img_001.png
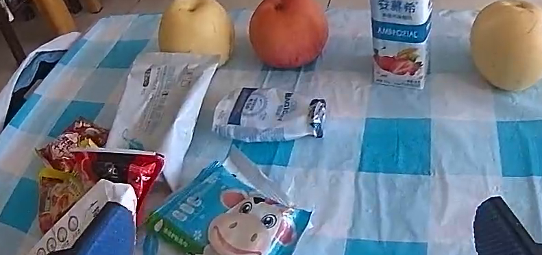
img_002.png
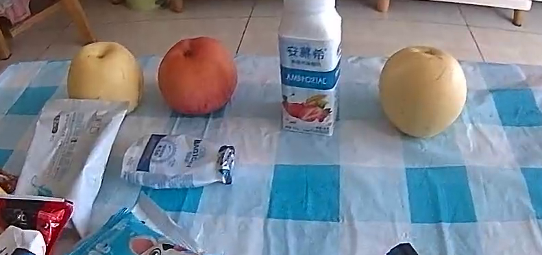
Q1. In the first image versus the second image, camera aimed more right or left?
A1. left

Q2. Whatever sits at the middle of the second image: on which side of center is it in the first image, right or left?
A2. right

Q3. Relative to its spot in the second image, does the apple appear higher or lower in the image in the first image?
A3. higher

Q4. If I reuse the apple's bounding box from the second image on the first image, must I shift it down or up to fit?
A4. up

